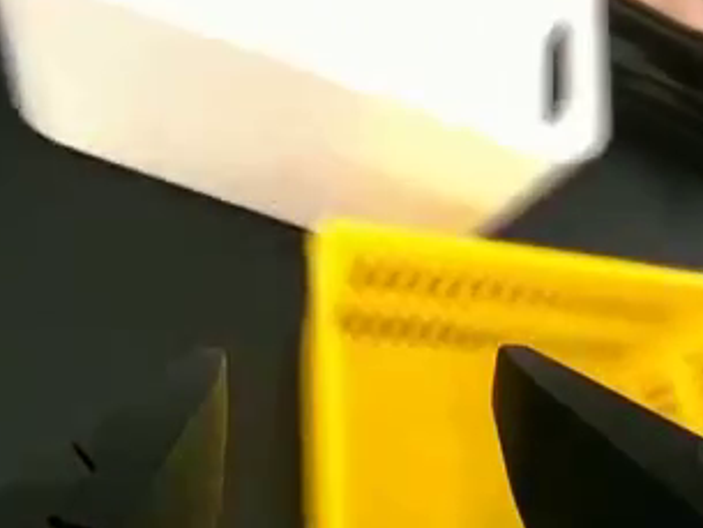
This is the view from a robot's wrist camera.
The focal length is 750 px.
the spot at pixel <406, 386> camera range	27 cm.
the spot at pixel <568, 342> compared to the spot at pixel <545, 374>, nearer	The spot at pixel <545, 374>.
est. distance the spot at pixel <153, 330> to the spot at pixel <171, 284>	2 cm.
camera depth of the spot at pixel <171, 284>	26 cm.
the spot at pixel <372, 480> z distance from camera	25 cm.
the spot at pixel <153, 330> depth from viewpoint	25 cm.
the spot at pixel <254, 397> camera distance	25 cm.
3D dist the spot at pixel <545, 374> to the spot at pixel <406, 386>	18 cm.
